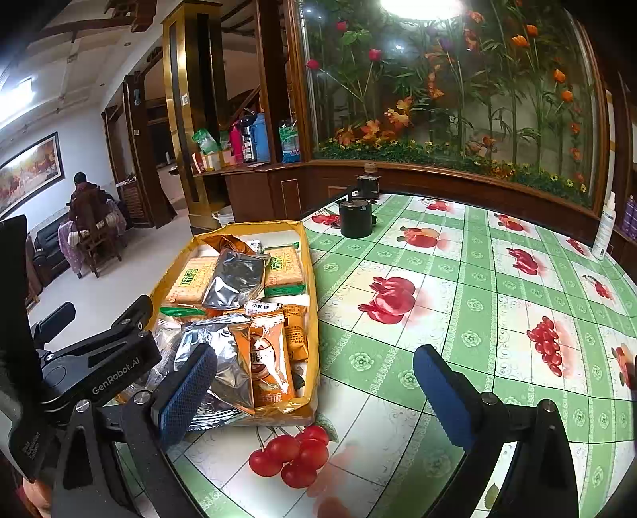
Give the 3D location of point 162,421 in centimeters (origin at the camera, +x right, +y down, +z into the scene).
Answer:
(-4.8, 4.6, 5.5)

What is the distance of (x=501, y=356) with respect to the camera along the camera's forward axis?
0.184 m

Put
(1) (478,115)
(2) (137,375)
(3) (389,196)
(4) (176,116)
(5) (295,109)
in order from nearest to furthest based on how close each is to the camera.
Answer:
(2) (137,375), (3) (389,196), (1) (478,115), (5) (295,109), (4) (176,116)

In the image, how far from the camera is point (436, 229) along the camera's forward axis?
431mm

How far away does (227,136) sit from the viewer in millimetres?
1736

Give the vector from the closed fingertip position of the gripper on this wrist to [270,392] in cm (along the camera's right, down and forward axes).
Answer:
(-3.4, 5.2, 3.7)

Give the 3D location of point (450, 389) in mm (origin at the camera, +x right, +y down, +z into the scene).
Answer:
(49, 41, 71)

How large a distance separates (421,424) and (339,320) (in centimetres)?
14.1

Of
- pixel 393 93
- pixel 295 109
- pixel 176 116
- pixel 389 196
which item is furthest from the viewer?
pixel 176 116

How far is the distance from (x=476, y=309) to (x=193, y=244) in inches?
16.53

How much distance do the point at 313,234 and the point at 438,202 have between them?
349 millimetres

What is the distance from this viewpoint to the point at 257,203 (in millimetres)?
1564

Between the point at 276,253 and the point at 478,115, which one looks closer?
the point at 276,253

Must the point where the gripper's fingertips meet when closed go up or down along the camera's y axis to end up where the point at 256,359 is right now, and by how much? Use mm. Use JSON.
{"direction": "down", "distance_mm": 28}

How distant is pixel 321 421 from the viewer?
16.7 cm

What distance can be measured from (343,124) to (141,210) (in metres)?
3.457

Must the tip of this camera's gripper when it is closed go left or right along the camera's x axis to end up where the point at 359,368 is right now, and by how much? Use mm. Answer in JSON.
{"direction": "right", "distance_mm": 39}

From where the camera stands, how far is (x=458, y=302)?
25.9 cm

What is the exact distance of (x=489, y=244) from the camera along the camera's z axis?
0.369m

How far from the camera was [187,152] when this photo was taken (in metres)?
1.746

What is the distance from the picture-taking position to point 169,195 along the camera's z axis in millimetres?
3497

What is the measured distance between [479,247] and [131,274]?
2.739m

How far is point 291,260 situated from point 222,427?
8.71 inches

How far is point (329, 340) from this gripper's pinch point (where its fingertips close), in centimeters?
11.5

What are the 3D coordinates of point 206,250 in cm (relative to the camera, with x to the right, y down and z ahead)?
(-18.5, -4.1, 38.5)

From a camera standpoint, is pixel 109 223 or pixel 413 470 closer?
pixel 413 470
